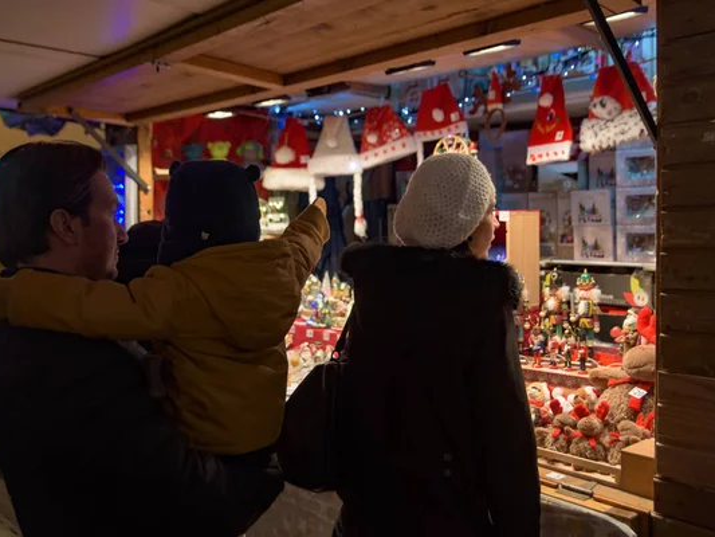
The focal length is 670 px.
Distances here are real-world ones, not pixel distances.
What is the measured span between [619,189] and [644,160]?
273 millimetres

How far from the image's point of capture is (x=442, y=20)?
2.38m

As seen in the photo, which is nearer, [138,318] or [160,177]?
[138,318]

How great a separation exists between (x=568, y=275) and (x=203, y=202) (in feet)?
12.4

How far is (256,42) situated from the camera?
2649mm

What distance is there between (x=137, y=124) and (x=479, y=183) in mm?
3488

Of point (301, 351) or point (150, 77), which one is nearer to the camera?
point (150, 77)

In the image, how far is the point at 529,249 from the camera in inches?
142

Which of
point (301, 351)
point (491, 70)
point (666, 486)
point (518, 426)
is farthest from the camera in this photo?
point (491, 70)

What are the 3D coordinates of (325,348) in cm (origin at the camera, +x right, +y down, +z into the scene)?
(-20, 49, 409)

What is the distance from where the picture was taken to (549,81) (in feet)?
13.6

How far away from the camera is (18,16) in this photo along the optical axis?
2431 mm

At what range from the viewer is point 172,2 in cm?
226

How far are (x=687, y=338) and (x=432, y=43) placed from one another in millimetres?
1400

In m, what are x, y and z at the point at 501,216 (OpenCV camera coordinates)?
(0.74, -0.27, 3.49)

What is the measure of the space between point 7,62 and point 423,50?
1956 mm

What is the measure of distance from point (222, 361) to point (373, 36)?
1.80 metres

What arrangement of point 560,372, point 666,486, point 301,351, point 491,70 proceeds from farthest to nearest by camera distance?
point 491,70 > point 301,351 > point 560,372 > point 666,486

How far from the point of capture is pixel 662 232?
6.65ft

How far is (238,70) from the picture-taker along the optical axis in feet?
9.92

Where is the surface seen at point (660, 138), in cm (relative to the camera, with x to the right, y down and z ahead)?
(91, -39, 203)

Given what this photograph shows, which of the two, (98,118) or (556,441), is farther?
(98,118)

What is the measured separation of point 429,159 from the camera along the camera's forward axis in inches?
63.0
